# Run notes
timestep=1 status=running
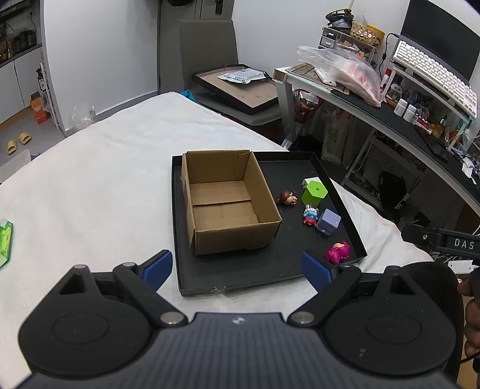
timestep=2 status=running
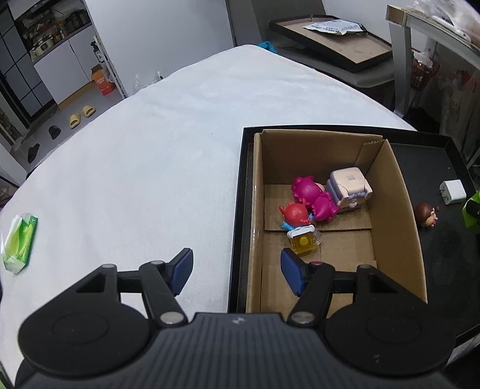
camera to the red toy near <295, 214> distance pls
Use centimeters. About 23.7cm.
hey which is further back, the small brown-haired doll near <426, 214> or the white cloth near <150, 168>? The white cloth.
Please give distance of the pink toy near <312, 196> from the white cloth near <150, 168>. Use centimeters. About 27.3cm.
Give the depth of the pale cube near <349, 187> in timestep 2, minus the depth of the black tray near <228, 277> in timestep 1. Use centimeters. -16.8cm.
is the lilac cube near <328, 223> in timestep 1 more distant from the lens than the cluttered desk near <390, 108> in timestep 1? No.
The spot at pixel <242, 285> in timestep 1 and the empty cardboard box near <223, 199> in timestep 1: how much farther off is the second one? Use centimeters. About 12.1cm.
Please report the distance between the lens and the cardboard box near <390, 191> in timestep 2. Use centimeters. About 19.8cm.
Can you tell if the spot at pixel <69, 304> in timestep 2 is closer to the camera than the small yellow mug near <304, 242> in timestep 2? Yes.
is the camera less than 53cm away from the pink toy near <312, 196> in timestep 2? Yes.
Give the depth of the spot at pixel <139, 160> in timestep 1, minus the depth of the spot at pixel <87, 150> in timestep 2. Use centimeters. 12.4cm.
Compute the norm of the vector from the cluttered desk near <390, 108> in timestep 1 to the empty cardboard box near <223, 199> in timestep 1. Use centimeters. About 62.8cm.
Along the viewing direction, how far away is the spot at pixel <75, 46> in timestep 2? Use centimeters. About 143.3cm.
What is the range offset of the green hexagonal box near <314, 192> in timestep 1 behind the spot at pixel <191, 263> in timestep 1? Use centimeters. About 10.2cm.
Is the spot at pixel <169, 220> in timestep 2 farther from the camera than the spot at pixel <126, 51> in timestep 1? No.
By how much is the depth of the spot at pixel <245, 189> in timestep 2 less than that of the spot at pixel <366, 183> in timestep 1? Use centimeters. 59.6cm.
